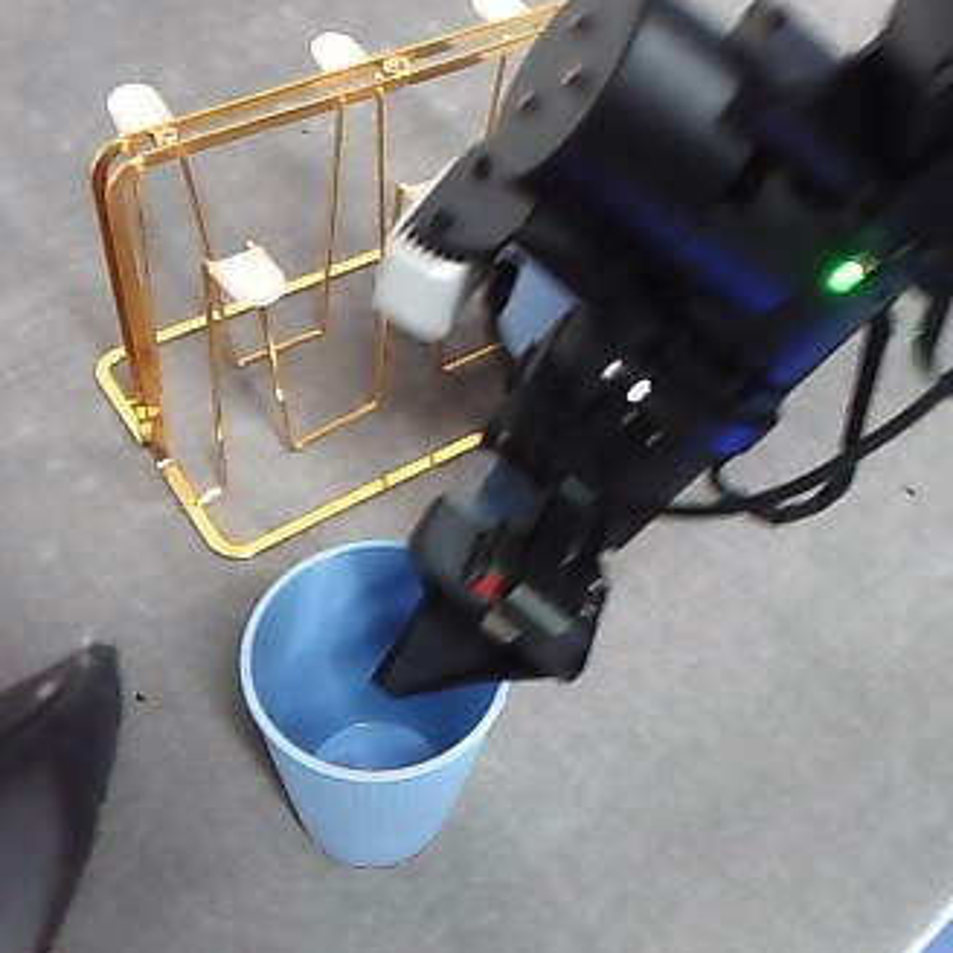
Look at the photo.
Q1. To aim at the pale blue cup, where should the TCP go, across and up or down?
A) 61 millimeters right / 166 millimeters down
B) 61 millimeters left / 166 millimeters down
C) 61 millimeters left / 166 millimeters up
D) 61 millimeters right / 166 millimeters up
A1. B

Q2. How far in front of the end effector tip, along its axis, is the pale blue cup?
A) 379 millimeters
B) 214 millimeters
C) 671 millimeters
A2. B

